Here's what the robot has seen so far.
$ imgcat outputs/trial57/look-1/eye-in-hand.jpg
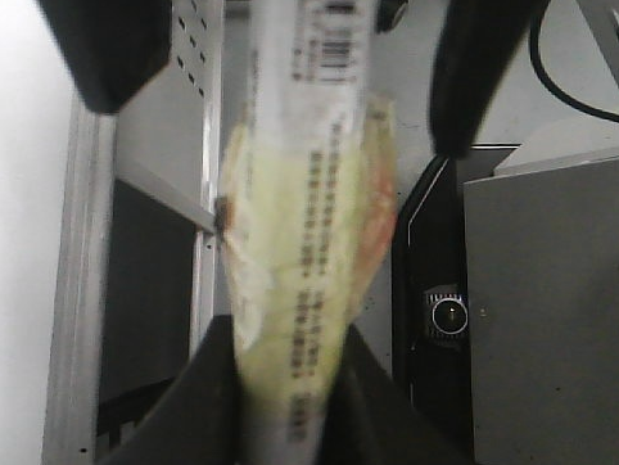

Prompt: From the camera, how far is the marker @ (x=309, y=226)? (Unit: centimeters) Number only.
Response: 8.4

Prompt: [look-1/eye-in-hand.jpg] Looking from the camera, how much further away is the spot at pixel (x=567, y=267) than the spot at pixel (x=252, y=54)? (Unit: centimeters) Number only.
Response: 55.4

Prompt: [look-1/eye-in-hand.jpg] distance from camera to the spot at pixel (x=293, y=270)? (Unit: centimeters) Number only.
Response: 8.7

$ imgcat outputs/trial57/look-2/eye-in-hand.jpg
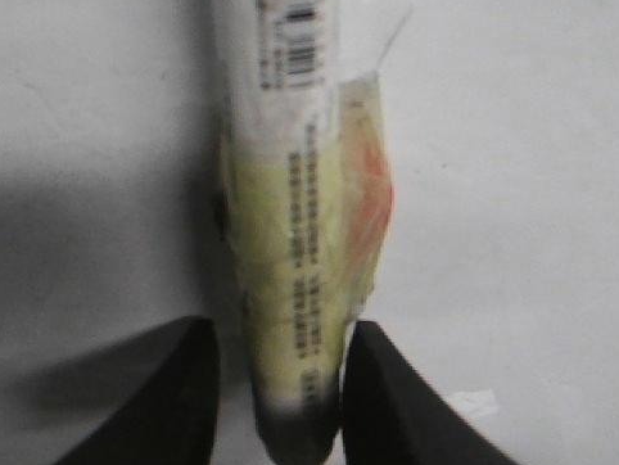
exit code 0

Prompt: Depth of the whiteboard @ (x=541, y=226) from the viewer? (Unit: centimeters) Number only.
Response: 12.9

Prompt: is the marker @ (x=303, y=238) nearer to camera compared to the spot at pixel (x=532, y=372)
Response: Yes

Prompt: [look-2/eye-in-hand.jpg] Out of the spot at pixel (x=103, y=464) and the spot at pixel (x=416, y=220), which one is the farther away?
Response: spot at pixel (x=416, y=220)

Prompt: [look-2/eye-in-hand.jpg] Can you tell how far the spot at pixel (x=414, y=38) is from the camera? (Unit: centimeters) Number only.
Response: 10.4

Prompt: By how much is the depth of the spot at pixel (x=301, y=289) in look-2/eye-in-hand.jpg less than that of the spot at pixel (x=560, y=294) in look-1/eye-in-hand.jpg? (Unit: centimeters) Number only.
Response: 55.1

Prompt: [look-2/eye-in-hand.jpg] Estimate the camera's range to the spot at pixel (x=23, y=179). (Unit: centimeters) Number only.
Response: 10.3

